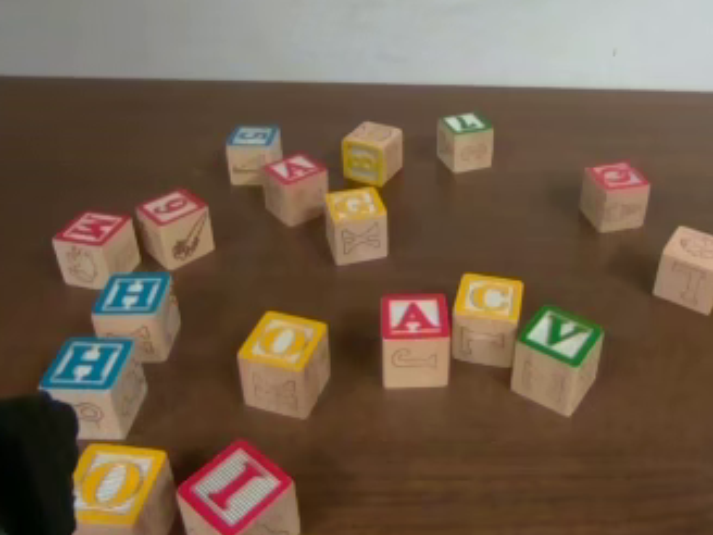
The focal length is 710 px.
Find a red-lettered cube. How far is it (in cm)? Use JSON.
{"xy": [96, 244], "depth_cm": 36.4}
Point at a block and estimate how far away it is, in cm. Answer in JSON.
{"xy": [283, 353], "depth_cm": 29.9}
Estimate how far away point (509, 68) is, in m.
0.614
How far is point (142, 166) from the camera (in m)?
0.497
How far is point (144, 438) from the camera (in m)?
0.298
